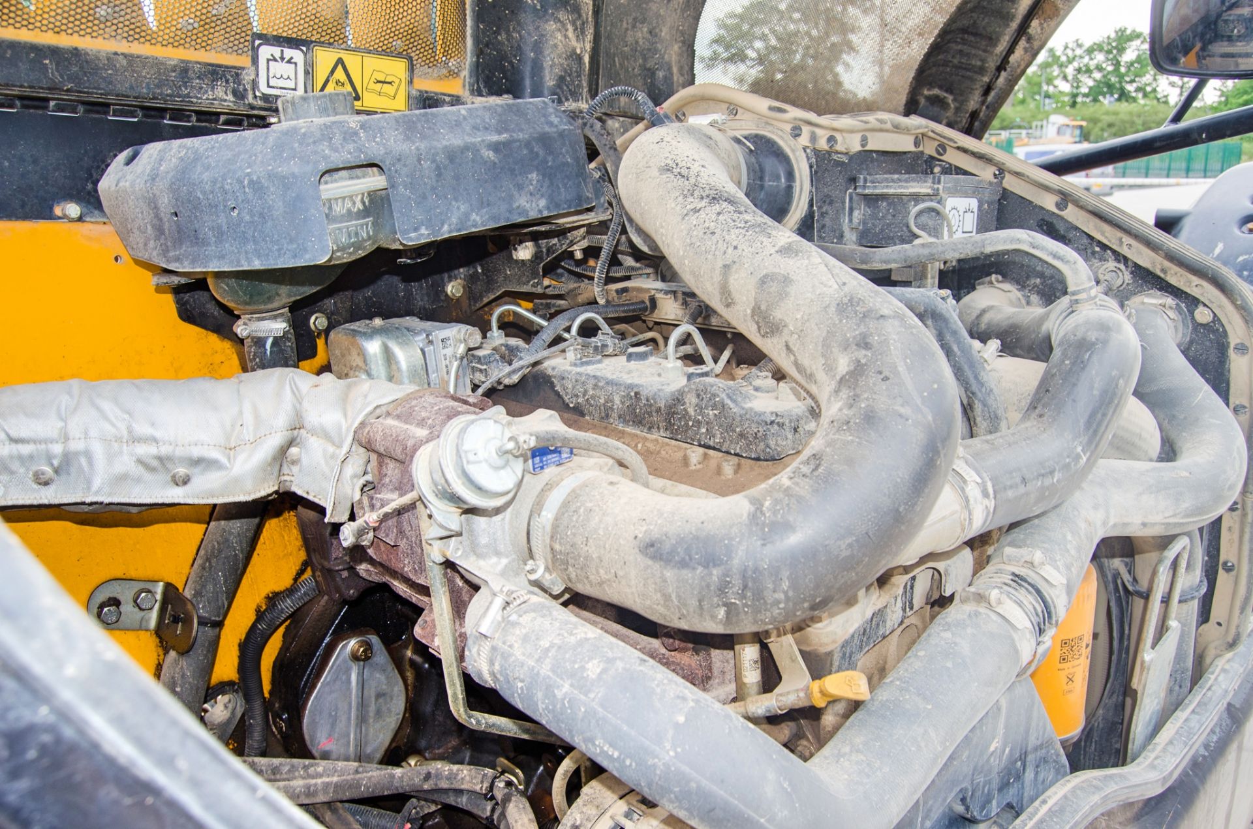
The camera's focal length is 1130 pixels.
> Need to know how much deeper the corrugated rubber hose at (253,659) is than the black plastic engine cover at (295,202).
1: 2.7 centimeters
2: 12.5 centimeters
3: 27.2 centimeters
4: 5.8 centimeters
3
> Which is further into the scene, the hose clamp at (545,532) or the yellow oil filter?
1: the hose clamp
2: the yellow oil filter
2
> Give me the direct distance from the yellow oil filter at (1069,663) to the corrugated rubber hose at (253,659).
1: 36.5 centimeters
2: 17.5 centimeters
3: 75.9 centimeters
3
> From the camera, how far is the spot at (833,537)?
1: 67.8 centimeters
2: 40.0 centimeters
1
> Estimate the camera's range to the spot at (165,22).
1: 52.1 centimeters
2: 92.3 centimeters
2
